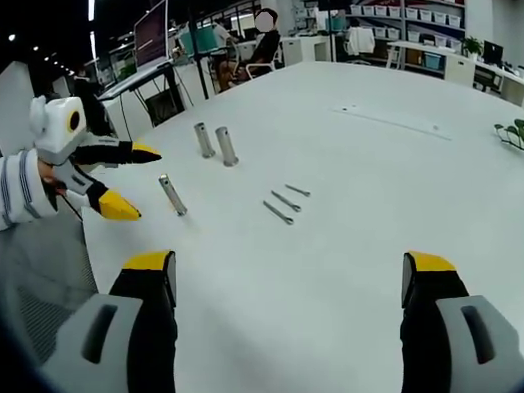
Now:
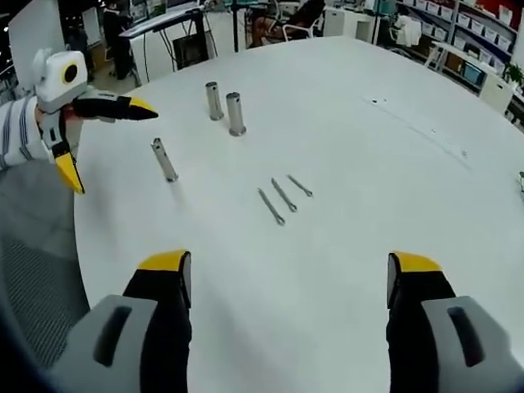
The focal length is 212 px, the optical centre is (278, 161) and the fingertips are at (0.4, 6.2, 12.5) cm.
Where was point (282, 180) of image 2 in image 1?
[281, 189]
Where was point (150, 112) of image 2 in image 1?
[153, 154]
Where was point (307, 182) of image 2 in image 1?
[303, 186]
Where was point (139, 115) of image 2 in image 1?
[142, 158]
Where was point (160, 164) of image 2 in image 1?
[169, 199]
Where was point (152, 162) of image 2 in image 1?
[161, 200]
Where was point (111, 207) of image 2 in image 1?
[128, 244]
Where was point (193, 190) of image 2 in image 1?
[204, 216]
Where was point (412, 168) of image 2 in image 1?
[394, 154]
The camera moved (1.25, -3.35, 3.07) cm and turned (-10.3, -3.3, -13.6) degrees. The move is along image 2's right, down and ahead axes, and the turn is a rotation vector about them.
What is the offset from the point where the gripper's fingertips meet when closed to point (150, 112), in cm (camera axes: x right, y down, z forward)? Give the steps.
Same point in image 1: (153, 154)
Lens distortion: too large to triangulate
Estimated depth ≈ 24.6 cm
Right of the camera ≈ -17.5 cm
Down from the camera ≈ -6.7 cm
From the fingertips = (right, down, depth) - fingertips = (-17.5, -6.7, 24.6) - (0.4, 6.2, 12.5) = (-17.9, -12.9, 12.1) cm
Between the fingers? no
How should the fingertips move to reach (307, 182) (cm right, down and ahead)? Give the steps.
Same point in image 1: (303, 186)
Lens distortion: small
Without the rotation = (303, 186) rotated by (10.3, 3.3, 13.6) degrees = (313, 155)
Disparity in y = 155 - 182 = -27 px
Pixels from centre = 155 - 161 = -6 px
Depth = (focal length * move down - pixels from centre * move ahead) / disparity = (212 * (-3.35) - (-6) * 3.07) / (-27) = (-710.2 - (-18.42)) / (-27) = -691.78 / (-27) = 25.6 cm
Right of the camera = (x - centre x) * depth / focal length = (307 - 278) * 25.6 / 212 = 3.5 cm
Down from the camera = (y - centre y) * depth / focal length = (182 - 161) * 25.6 / 212 = 2.5 cm
From the fingertips = (right, down, depth) - fingertips = (3.5, 2.5, 25.6) - (0.4, 6.2, 12.5) = (3.1, -3.7, 13.1) cm
Between the fingers? no
